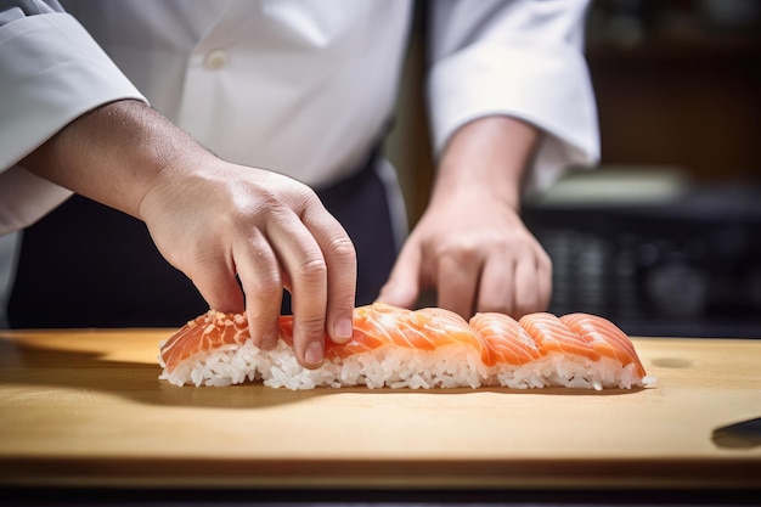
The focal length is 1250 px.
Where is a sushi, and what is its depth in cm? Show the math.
Pixel: (413, 354)
Edges: (158, 358), (636, 354)
Span in the image = √((636 - 158)² + (358 - 354)²) = 478 px
Physical span ≈ 26.0 cm
Depth = focal length × physical span / span in the image = 1250 × 26.0 / 478 = 68.0 cm
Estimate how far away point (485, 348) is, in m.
0.685
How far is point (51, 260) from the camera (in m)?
0.870
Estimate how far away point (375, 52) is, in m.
0.879
